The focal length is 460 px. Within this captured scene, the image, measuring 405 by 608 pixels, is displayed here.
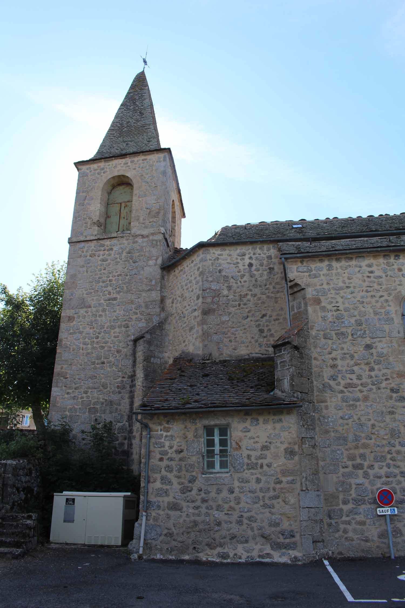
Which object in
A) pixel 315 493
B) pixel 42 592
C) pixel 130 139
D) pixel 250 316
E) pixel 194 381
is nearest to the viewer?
pixel 42 592

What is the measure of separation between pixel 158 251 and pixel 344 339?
21.9 feet

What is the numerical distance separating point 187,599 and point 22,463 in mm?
5422

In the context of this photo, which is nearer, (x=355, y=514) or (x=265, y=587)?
(x=265, y=587)

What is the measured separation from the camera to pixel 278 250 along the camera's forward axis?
1211 cm

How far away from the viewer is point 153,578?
6.86 metres

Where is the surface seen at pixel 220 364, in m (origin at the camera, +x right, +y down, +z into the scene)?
(0.43, 1.41, 10.79)

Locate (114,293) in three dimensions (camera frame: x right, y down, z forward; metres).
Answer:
(-2.62, -0.33, 13.79)

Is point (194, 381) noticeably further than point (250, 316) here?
No

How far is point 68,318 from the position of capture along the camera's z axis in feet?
45.3

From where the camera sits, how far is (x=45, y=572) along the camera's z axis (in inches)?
287

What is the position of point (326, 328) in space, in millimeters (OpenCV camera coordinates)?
(2545, 503, 9531)

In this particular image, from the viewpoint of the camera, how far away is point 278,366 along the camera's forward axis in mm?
9039

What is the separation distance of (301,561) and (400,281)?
224 inches

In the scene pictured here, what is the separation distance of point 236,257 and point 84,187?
21.6 ft

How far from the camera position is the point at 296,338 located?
9.09 m

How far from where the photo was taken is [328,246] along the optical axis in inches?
407

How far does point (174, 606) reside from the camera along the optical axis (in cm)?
561

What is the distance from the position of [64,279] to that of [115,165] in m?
5.77

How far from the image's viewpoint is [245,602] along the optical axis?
5.78 metres

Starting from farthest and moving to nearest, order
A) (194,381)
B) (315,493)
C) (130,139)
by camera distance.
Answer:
(130,139) > (194,381) > (315,493)

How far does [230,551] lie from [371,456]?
3052 millimetres

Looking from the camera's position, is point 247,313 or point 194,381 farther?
point 247,313
